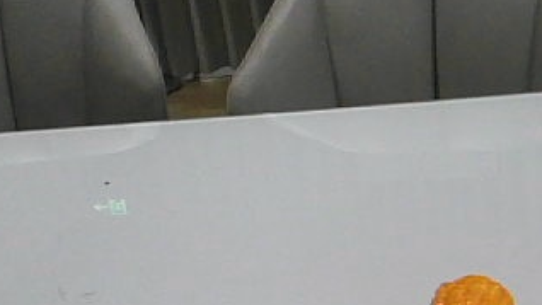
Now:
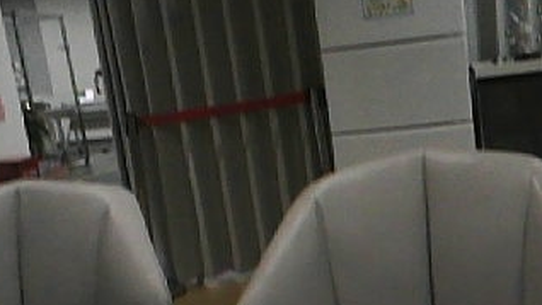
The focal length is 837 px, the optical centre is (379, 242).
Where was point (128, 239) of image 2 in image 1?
[115, 11]
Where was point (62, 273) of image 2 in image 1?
[47, 47]
